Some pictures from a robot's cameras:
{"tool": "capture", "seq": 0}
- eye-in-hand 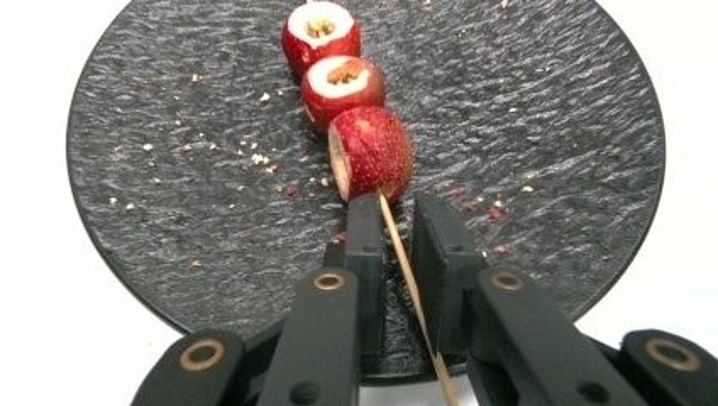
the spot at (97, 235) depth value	0.104 m.
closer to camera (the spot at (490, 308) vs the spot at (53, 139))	The spot at (490, 308).
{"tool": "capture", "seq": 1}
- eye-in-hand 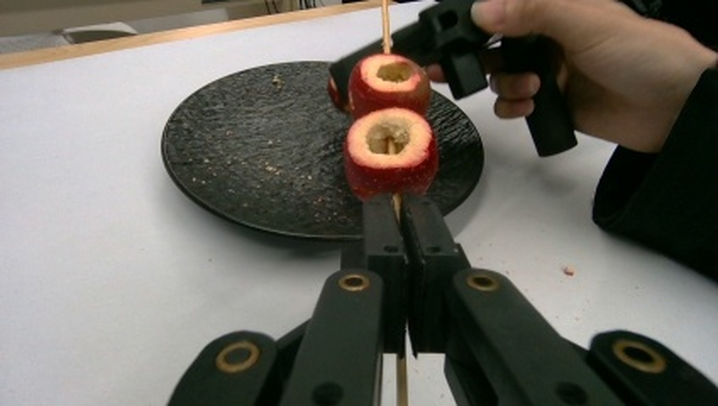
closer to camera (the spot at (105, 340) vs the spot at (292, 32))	The spot at (105, 340).
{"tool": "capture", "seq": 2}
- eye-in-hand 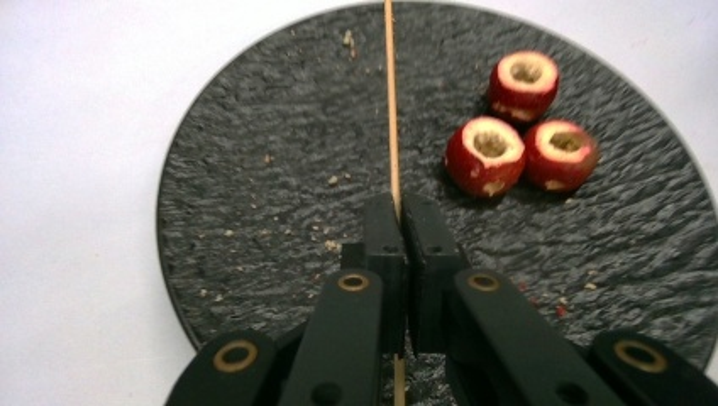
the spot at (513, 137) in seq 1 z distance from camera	0.304 m.
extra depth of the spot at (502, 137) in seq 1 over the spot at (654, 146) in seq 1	0.100 m.
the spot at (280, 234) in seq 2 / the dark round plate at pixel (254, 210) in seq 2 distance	0.014 m.
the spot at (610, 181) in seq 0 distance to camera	0.119 m.
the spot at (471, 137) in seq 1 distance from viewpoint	0.254 m.
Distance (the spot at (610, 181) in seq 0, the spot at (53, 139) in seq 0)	0.210 m.
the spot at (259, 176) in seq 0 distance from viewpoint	0.129 m.
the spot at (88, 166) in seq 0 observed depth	0.115 m.
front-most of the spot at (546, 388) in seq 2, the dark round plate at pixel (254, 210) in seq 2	The spot at (546, 388) in seq 2.
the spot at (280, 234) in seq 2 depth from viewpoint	0.138 m.
